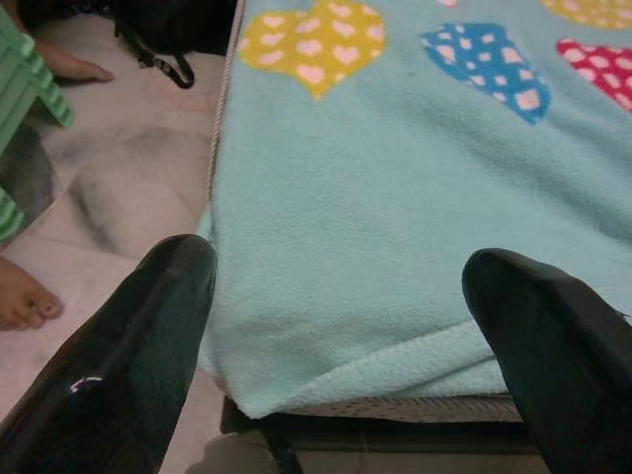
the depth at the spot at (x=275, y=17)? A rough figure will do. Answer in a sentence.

The camera is 36 centimeters from the spot at (x=275, y=17).

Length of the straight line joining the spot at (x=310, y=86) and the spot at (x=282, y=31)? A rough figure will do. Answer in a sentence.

My estimate is 8 centimeters.

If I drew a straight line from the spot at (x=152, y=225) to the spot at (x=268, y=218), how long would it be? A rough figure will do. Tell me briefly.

Around 58 centimeters, point to point.

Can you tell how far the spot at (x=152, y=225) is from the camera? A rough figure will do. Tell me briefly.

Depth: 75 centimeters.

